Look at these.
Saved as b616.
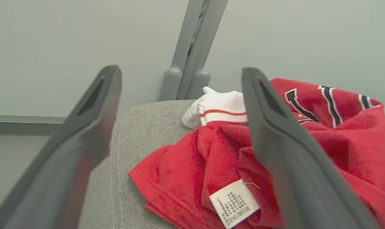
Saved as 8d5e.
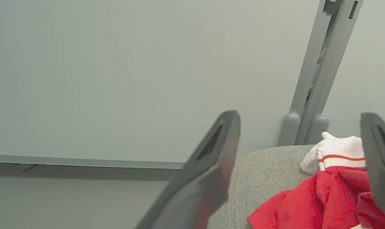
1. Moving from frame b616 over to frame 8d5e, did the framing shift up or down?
Up
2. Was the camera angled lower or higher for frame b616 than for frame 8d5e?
Lower
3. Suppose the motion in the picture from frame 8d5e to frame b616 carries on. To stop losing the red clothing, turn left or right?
Left
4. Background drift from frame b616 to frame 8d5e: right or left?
Right
